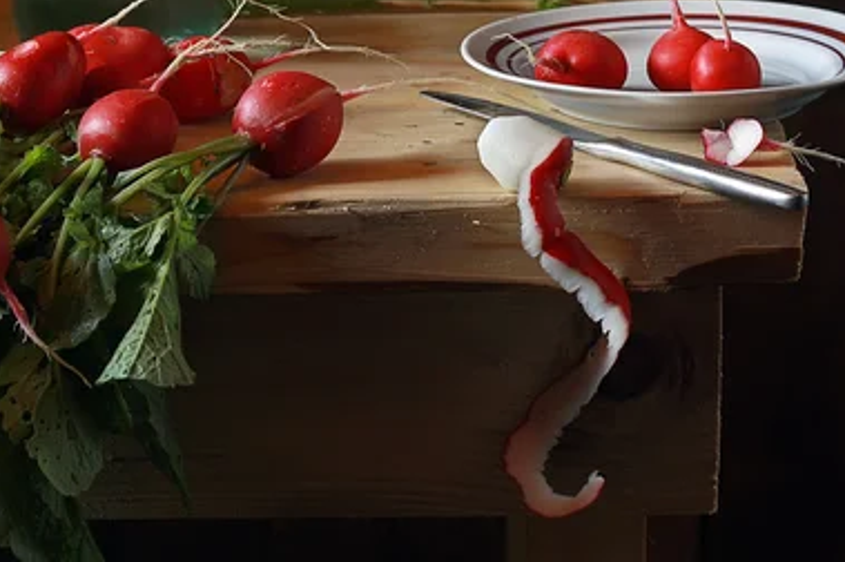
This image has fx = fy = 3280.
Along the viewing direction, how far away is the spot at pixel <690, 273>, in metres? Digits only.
1.149

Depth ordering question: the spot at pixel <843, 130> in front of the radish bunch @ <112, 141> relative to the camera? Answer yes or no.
no

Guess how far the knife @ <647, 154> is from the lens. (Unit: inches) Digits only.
46.1

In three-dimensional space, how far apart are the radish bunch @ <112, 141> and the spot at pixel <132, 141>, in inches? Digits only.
0.3

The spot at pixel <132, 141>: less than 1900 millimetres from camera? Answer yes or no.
yes

